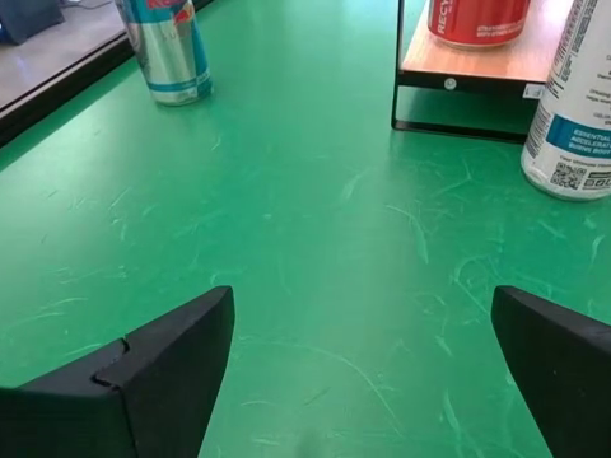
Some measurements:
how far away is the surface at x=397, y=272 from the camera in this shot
It's roughly 22.0 cm from the lens.
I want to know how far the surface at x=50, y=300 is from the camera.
Close to 22.3 cm.
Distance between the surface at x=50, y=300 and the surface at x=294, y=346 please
Approximately 13.4 cm.
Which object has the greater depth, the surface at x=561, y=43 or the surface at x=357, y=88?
That would be the surface at x=357, y=88.
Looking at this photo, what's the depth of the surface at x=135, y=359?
Approximately 6.8 cm.
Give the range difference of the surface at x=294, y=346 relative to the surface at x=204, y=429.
10.6 cm behind.
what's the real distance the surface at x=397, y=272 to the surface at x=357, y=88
It comes to 20.2 cm.
